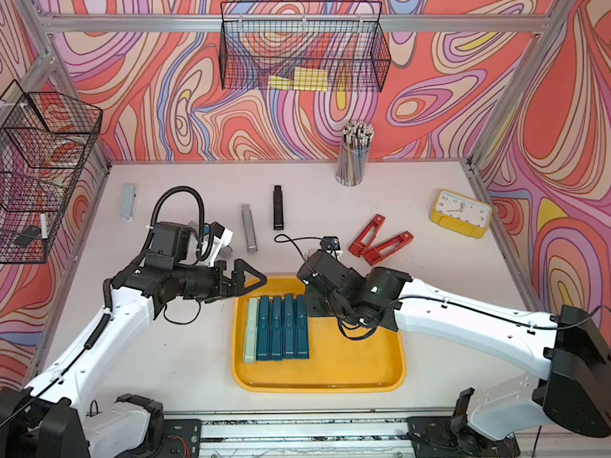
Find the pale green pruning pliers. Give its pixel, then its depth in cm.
(252, 306), 89.9 cm
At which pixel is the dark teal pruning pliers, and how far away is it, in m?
(263, 305), 0.899 m
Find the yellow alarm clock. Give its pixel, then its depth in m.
(456, 212), 1.071 m
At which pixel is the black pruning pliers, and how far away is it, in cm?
(278, 226), 104.5 cm
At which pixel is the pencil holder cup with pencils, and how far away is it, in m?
(358, 136), 1.038 m
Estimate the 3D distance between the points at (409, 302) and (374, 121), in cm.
74.8
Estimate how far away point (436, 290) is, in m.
0.530
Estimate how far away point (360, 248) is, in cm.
101.7
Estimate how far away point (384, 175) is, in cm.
121.1
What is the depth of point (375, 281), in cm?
57.2
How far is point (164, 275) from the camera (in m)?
0.594
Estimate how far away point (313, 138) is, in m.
1.210
